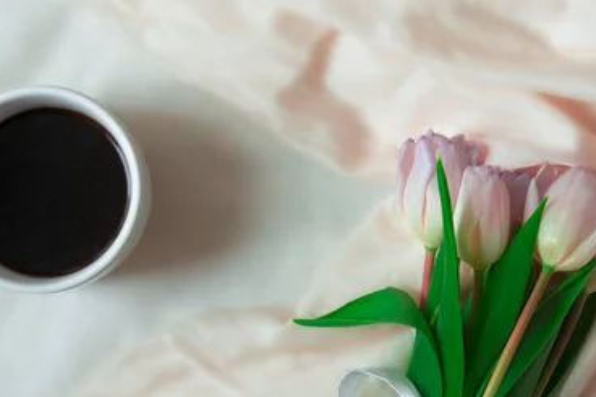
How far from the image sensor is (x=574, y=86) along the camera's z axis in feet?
2.03

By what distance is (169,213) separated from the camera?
694 mm

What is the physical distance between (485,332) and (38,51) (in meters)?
0.34

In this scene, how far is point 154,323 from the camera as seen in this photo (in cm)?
69

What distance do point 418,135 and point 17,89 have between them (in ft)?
0.82

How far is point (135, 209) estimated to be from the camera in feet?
2.07

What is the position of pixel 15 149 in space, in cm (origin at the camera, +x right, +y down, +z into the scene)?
(-18, -3, 66)

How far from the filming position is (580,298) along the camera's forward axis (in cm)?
63

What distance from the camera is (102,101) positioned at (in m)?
0.69

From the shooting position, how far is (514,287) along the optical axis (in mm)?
596

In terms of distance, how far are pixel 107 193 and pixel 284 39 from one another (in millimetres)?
148

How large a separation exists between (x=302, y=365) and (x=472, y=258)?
0.14 metres

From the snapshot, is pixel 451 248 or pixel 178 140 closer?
pixel 451 248

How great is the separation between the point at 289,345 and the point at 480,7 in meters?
0.24

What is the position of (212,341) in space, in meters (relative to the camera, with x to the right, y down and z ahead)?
(-0.05, 0.09, 0.68)

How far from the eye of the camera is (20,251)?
0.66m

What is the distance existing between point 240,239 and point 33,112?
0.15 meters

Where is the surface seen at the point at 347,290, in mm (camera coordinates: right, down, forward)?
(31, 59, 675)

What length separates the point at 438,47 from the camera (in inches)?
25.1
